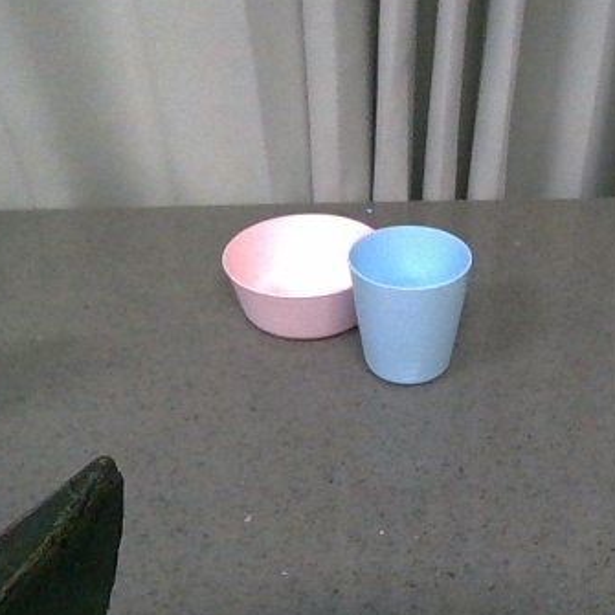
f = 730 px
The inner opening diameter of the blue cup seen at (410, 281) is 0.071 meters.
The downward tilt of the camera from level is 33 degrees.
